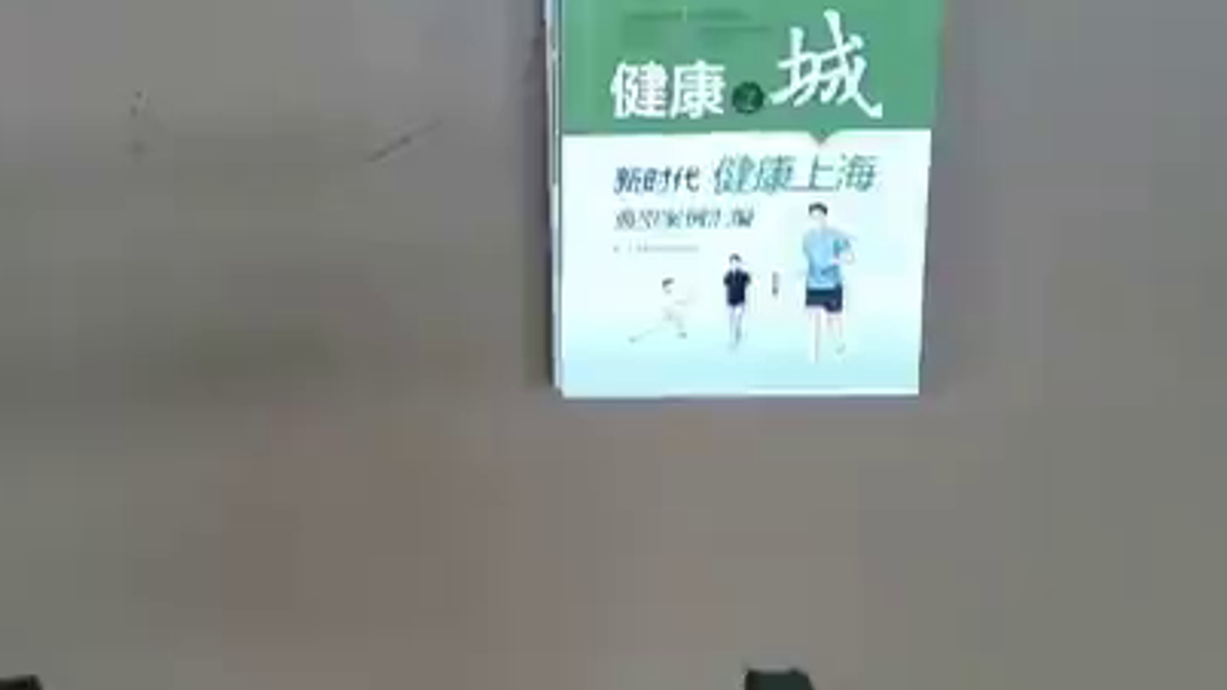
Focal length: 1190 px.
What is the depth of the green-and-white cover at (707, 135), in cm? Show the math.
Actual size ≈ 17.4 cm
Edges: (553, 135), (929, 135)
Size in pixels = 929 - 553 = 376 px
Depth = focal length × actual size / size in pixels = 1190 × 17.4 / 376 = 55.1 cm
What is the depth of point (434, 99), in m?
0.582
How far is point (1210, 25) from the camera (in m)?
0.575
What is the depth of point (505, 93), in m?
0.581
